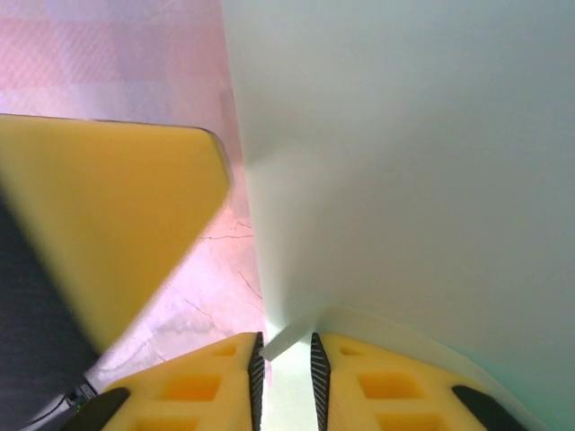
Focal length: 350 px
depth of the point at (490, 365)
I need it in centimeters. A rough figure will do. roughly 6 cm
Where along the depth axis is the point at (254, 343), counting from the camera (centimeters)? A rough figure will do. roughly 8 cm
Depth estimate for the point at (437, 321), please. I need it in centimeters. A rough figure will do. roughly 7 cm
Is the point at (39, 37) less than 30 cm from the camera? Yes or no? yes
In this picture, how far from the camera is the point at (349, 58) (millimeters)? roughly 61 mm
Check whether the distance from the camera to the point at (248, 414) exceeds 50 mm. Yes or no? yes
